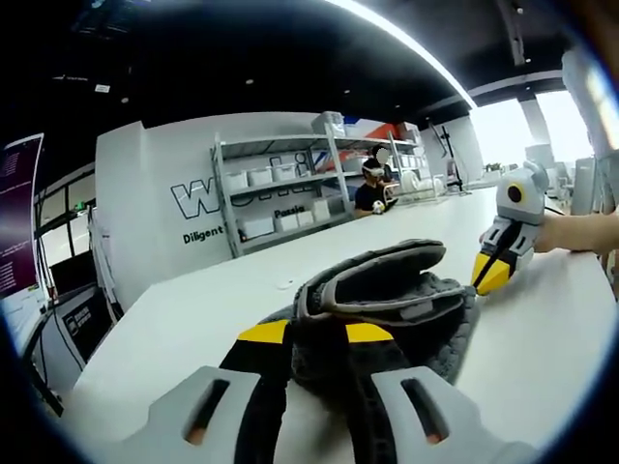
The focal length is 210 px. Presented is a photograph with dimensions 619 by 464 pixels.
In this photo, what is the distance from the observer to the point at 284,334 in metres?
0.093

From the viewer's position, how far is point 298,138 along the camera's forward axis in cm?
252.9

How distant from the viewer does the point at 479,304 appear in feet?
0.565

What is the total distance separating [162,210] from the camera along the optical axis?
2.056 m

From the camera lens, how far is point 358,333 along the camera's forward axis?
90 mm

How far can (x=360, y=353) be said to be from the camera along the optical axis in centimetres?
7.5

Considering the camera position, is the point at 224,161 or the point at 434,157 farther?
the point at 434,157

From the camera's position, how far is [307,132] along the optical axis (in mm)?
3228

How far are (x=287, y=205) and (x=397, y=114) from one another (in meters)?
3.705

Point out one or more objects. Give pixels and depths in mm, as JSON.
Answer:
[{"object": "wide white table", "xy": [174, 309], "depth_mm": 398}, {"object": "grey towel", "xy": [387, 291], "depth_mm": 133}]

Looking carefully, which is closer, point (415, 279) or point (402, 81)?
point (415, 279)

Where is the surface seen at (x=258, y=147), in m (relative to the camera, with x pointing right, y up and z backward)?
(-0.706, 1.095, -2.454)

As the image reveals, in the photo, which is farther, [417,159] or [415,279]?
[417,159]

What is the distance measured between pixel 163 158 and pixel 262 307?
108.45 inches

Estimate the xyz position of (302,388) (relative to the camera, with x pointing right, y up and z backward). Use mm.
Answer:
(-10, -142, -145)

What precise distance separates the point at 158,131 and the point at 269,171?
5.793 feet

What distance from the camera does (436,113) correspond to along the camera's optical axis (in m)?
4.384

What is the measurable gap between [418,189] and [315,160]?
2302 mm
